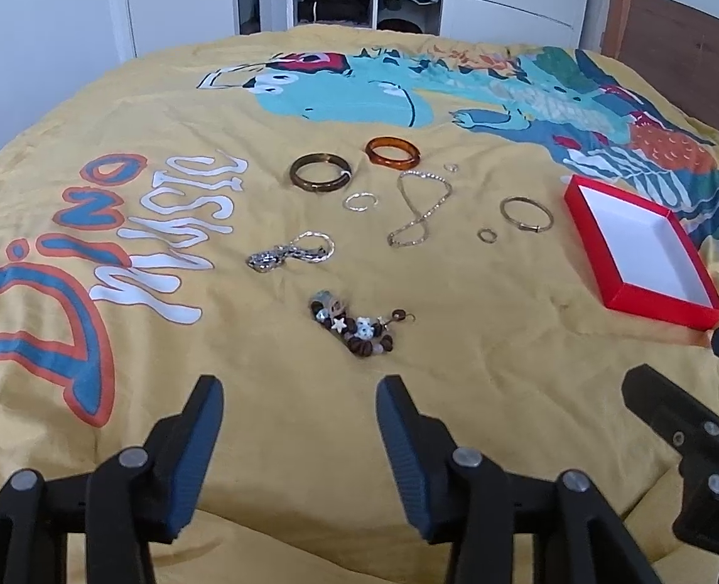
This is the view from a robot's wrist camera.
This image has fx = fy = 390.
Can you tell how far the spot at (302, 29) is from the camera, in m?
1.043 m
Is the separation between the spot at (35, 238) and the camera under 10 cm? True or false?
false
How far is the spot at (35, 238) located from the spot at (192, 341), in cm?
26.4 cm
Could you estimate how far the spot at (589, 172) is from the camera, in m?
0.552 m
